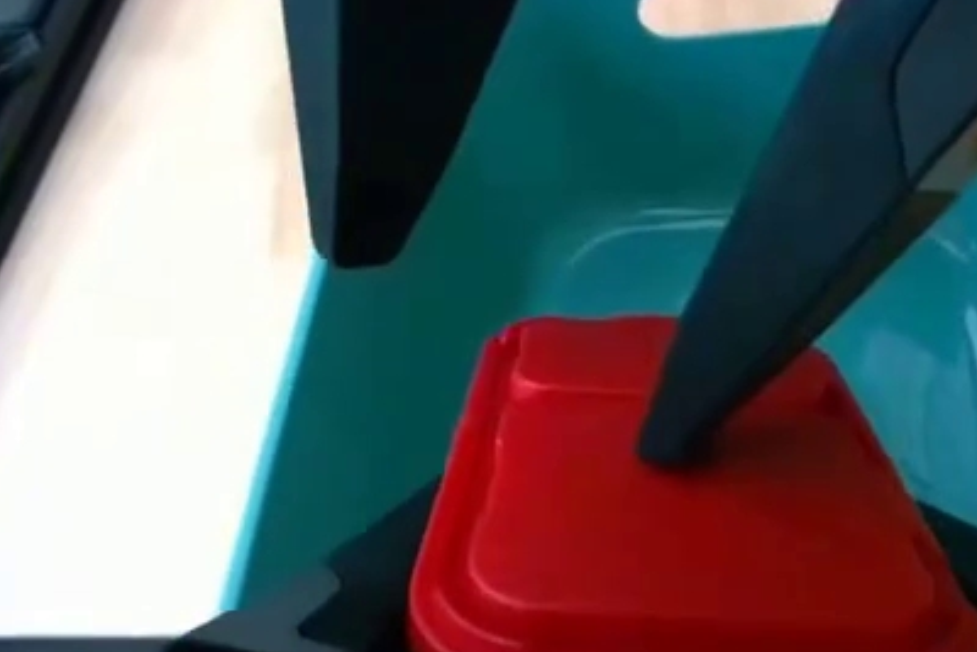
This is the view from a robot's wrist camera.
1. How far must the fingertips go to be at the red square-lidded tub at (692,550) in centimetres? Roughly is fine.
The red square-lidded tub at (692,550) sits 4 cm from the gripper's fingertips.
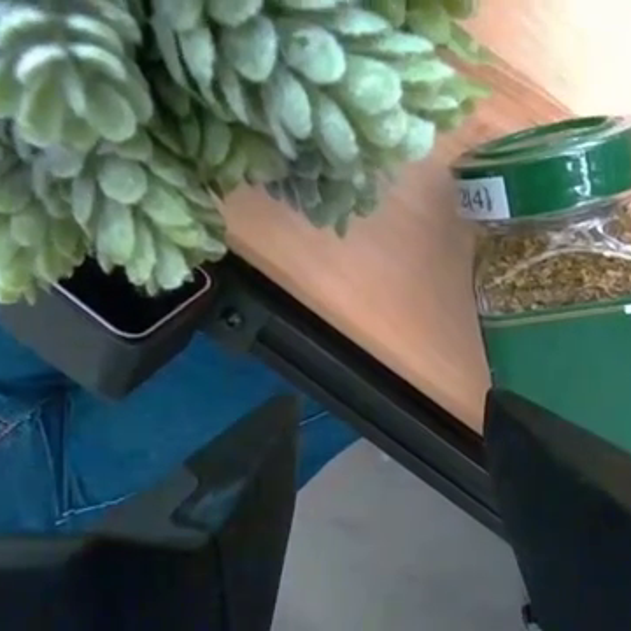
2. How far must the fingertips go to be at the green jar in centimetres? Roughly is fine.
The green jar sits 5 cm from the gripper's fingertips.
